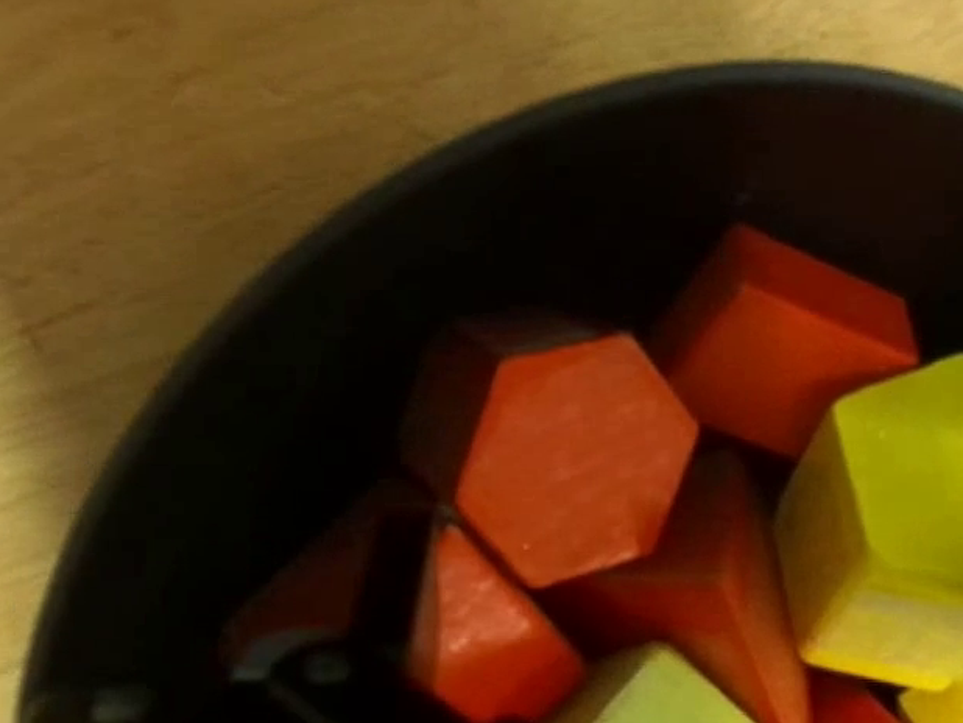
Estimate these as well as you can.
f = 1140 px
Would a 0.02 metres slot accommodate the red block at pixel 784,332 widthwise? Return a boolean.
false
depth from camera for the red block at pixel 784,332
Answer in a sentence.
Looking through the camera, the red block at pixel 784,332 is about 0.17 metres away.
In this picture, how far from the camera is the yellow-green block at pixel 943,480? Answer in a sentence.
The yellow-green block at pixel 943,480 has a depth from the camera of 0.16 metres.
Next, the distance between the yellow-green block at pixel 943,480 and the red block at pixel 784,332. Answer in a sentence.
The segment joining the yellow-green block at pixel 943,480 and the red block at pixel 784,332 has a length of 0.03 metres.
